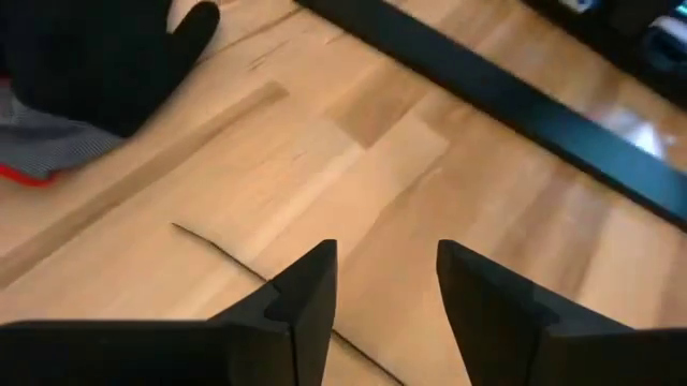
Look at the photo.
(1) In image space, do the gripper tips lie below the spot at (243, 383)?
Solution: No.
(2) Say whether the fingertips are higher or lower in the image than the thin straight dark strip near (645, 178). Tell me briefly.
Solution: The fingertips are lower in the image.
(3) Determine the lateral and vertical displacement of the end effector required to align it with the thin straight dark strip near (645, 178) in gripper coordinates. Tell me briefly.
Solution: It's 247 millimeters right and 31 millimeters down.
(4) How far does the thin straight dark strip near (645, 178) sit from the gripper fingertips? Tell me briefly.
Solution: About 312 millimeters straight-line.
